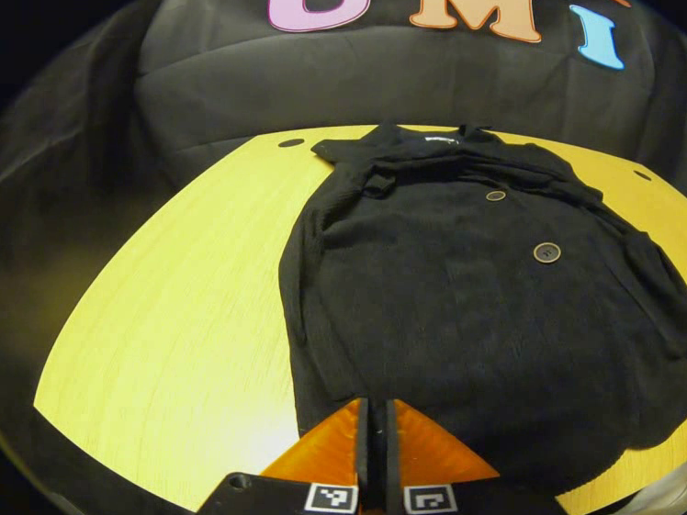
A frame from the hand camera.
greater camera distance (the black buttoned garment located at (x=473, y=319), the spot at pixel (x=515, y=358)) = The black buttoned garment located at (x=473, y=319).
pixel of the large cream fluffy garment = Not in view.
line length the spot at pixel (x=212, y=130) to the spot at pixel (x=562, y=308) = 33.9 in.
